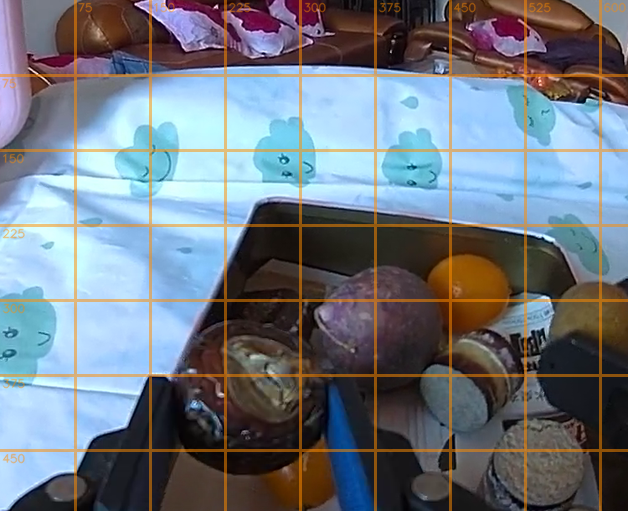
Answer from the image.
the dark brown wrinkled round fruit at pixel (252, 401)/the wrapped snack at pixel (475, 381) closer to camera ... The dark brown wrinkled round fruit.
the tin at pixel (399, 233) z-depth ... 0.243 metres.
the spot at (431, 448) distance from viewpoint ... 0.180 metres.
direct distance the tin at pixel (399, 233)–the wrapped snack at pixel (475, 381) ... 0.092 metres.
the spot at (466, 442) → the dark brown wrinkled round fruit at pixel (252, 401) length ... 0.114 metres.
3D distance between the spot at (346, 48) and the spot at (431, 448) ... 2.804 metres.
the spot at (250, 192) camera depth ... 0.339 metres.
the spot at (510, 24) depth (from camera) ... 3.042 metres.
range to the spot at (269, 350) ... 0.113 metres.
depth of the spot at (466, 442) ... 0.183 metres.
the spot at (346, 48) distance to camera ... 2.700 metres.
